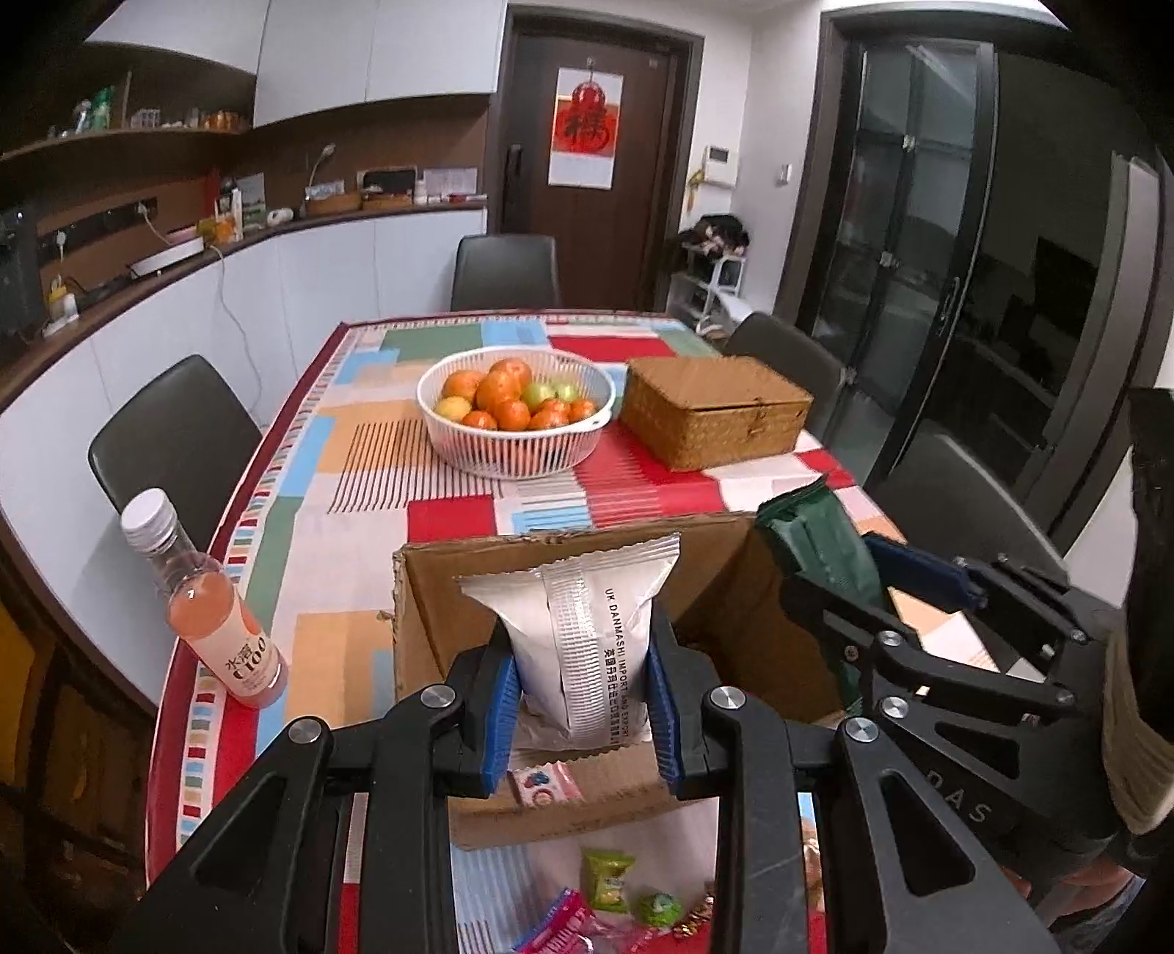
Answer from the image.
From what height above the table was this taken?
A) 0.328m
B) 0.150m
A
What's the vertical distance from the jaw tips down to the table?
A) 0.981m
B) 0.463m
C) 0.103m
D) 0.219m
D
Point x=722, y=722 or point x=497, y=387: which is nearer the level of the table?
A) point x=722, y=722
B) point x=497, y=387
B
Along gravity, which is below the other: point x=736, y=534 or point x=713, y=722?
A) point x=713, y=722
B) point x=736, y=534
B
